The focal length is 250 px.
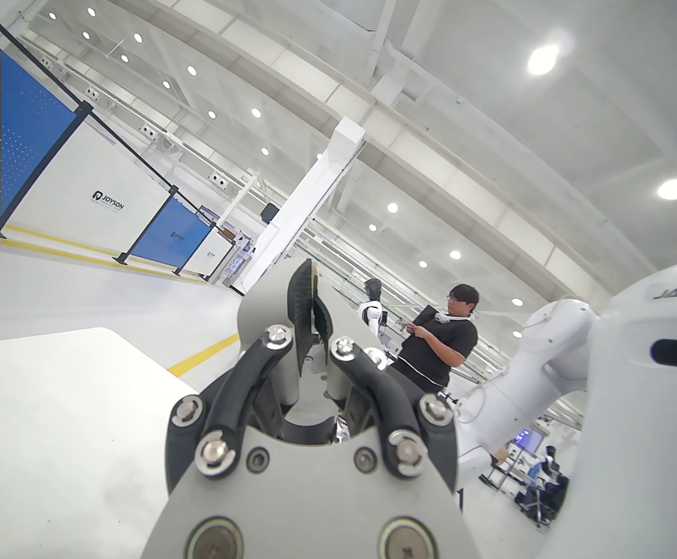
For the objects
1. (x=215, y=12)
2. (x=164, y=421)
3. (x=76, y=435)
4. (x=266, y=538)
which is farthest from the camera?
(x=215, y=12)

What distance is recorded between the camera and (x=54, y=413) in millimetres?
312

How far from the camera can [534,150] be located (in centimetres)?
456.9

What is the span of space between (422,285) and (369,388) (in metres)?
7.88

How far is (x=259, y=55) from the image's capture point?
5219 millimetres

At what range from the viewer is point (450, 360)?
5.201 ft

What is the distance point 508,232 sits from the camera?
5217mm

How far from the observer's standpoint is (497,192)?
206.38 inches

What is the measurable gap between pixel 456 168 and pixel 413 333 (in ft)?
16.06

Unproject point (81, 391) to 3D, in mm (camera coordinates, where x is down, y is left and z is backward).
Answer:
(170, 374, -370)

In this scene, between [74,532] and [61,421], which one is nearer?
[74,532]

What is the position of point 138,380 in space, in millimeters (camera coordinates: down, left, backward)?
(192, 357, -482)

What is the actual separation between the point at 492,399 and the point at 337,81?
6554 millimetres

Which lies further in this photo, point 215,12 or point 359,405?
point 215,12

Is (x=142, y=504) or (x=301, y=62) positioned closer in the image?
(x=142, y=504)

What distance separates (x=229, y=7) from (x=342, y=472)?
8218mm

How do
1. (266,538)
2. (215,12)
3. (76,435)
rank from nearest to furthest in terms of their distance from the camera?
(266,538) → (76,435) → (215,12)

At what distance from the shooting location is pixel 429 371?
1674 mm

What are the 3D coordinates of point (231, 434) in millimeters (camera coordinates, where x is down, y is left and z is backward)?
(45, 26, -74)

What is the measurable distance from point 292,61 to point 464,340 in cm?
649.6

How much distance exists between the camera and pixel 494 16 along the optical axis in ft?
10.50

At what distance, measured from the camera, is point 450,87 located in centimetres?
449.8

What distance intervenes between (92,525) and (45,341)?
328 mm
